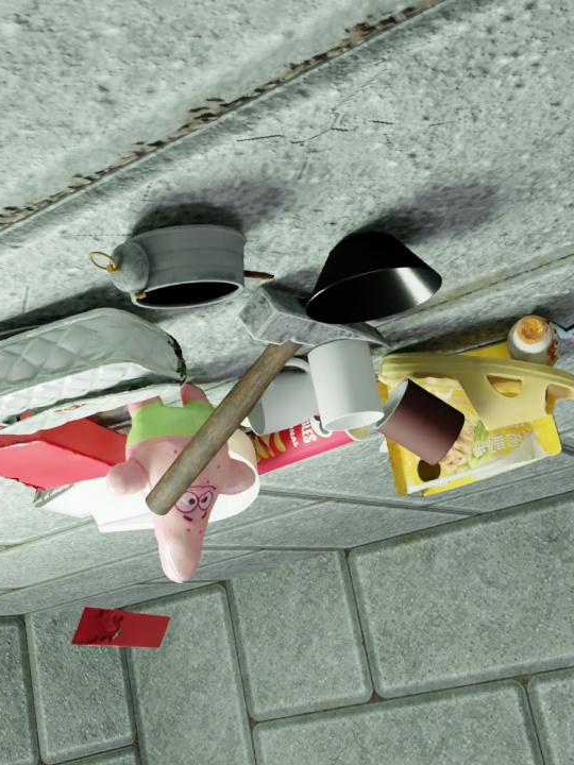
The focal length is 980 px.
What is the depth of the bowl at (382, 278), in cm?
87.6
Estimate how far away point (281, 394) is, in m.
1.157
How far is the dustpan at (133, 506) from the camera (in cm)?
136.3
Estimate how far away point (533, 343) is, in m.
1.145
